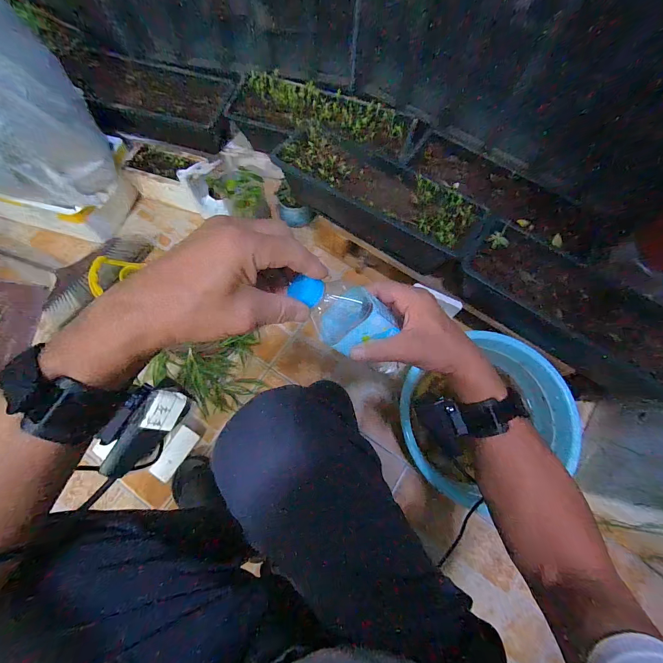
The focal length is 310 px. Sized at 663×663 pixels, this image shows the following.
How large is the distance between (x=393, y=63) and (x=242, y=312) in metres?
0.78

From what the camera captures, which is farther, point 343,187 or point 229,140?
point 229,140

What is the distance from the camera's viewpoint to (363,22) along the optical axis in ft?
2.19

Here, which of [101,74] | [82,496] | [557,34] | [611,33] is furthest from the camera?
[101,74]

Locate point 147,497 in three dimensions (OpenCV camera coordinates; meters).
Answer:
(-0.389, 0.351, 0.663)

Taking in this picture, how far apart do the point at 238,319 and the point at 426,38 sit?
30.94 inches

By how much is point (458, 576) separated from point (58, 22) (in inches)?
55.56

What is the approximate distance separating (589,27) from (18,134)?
3.331ft

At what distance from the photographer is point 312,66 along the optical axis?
727 millimetres

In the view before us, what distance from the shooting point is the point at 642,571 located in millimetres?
597

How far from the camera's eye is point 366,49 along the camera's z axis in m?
0.69

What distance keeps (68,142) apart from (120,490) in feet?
2.43

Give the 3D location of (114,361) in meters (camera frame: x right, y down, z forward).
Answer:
(-0.132, 0.018, 0.190)

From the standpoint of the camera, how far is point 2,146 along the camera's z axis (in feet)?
1.96

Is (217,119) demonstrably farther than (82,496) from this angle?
Yes

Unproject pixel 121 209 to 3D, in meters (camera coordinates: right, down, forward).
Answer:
(-0.539, -0.314, 0.805)

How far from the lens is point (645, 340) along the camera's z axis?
1.792 ft

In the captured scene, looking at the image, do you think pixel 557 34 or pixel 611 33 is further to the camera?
pixel 557 34

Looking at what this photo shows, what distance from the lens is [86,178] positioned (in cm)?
68.8

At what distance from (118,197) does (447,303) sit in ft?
2.73

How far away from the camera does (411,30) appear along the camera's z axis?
0.65 metres

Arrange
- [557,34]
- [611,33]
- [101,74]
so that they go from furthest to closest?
1. [101,74]
2. [557,34]
3. [611,33]

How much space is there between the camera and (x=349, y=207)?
0.67 m
